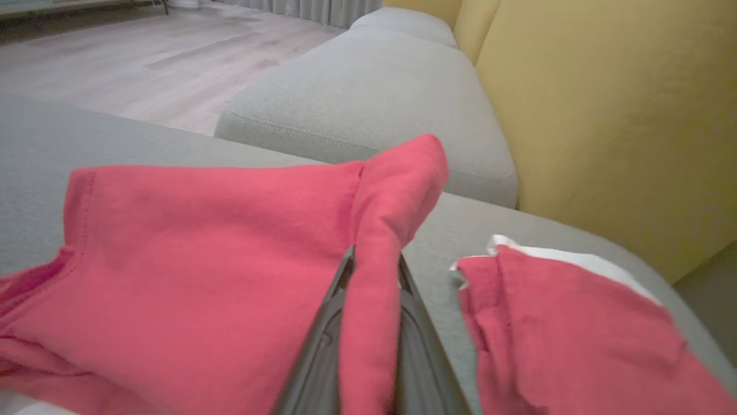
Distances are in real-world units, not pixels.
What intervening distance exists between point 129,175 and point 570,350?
0.255 meters

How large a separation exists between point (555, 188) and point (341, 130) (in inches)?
14.02

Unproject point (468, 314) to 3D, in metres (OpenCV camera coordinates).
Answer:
(0.068, 0.058, 0.193)

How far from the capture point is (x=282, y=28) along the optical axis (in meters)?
2.479

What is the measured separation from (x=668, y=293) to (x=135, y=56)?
7.239 feet

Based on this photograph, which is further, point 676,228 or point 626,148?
point 676,228

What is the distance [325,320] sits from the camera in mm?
72

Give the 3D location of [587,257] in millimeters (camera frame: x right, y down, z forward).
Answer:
(169, 22, 216)

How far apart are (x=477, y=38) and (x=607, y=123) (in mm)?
1143

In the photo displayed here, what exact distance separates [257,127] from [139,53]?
169.4cm

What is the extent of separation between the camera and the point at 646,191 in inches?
14.82

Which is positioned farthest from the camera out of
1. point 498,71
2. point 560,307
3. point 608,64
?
point 498,71

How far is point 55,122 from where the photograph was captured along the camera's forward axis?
0.293m

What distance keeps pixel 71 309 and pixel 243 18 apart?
3303 millimetres

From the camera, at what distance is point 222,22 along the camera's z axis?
2.301 m

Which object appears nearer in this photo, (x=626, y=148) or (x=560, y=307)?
(x=560, y=307)

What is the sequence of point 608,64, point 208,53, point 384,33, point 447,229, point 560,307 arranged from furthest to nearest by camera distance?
point 208,53
point 384,33
point 608,64
point 447,229
point 560,307

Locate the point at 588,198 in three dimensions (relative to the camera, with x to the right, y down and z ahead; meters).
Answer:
(0.324, -0.046, 0.413)

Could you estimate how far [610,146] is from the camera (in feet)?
1.215

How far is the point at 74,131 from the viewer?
283mm

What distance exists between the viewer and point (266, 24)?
250.7cm

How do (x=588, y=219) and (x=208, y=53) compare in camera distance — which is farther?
(x=208, y=53)

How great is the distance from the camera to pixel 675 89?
1.003 feet
